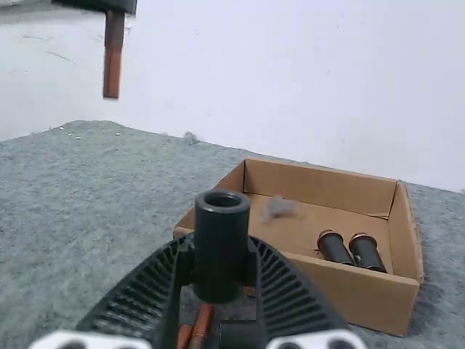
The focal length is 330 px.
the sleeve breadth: 0.018 metres.
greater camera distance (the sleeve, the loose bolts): The loose bolts.
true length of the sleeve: 0.038 metres.
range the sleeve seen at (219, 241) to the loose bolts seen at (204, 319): 0.119 metres.
